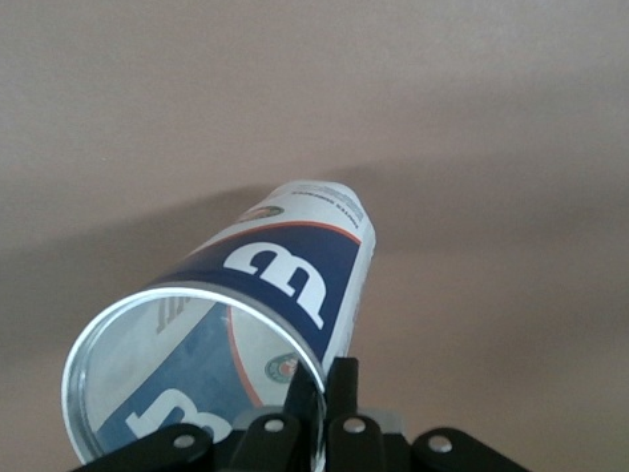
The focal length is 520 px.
<question>depth from camera for the spot at (217, 338)
Give it in mm.</question>
<answer>About 217 mm.</answer>
<question>How far into the scene is the spot at (450, 406), counting from the camera? Give it in mm.</question>
<answer>About 468 mm.</answer>
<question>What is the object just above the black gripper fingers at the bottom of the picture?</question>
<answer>A cylindrical can with a printed label</answer>
<question>Work out how far the spot at (169, 462) is from the camera's viewpoint. Give it in mm.</question>
<answer>About 111 mm.</answer>
<question>For this image, determine the depth of the tennis can @ (279, 287). Give it in mm.</question>
<answer>About 157 mm.</answer>
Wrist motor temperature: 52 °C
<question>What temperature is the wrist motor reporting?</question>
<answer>The wrist motor is reporting 52 °C.</answer>
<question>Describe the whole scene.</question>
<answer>A cylindrical container with a shiny metal rim and a white and dark blue label is next to black gripper fingers at the bottom of the view. Behind it is a plain tan surface with soft shadows across it.</answer>
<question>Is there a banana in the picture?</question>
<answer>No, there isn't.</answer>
